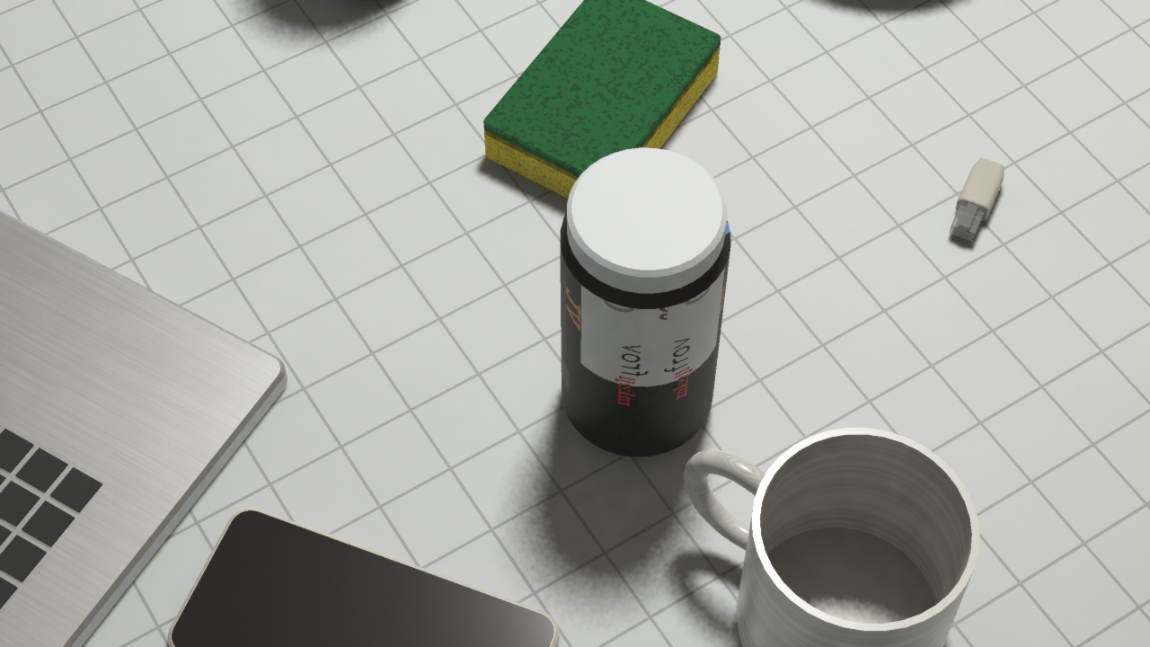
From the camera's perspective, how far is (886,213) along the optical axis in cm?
93.1

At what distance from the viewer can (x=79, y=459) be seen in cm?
84.3

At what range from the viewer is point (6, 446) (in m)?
0.846

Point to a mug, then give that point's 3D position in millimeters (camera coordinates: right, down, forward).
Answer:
(845,541), at (117, 94, 831)

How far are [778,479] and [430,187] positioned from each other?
26.2cm

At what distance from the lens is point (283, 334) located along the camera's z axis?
2.929 feet

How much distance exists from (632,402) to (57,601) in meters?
0.254

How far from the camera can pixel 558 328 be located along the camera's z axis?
0.895 m

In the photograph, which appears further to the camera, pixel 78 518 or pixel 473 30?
pixel 473 30

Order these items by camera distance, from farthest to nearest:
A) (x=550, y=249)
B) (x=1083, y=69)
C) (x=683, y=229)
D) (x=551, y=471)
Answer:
(x=1083, y=69) → (x=550, y=249) → (x=551, y=471) → (x=683, y=229)

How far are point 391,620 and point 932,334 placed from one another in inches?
11.15

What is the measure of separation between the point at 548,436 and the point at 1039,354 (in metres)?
0.230

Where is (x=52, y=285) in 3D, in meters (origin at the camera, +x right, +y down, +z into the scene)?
(-0.242, -0.018, 0.893)

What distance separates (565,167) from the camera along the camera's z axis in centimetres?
91.4

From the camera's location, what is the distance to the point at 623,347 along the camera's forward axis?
77.7 centimetres

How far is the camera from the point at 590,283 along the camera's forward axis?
0.756 m

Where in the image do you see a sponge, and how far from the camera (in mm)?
(601, 91), 936 mm

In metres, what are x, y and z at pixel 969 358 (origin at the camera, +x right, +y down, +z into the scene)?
(0.181, 0.016, 0.886)

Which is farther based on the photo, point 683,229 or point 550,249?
point 550,249
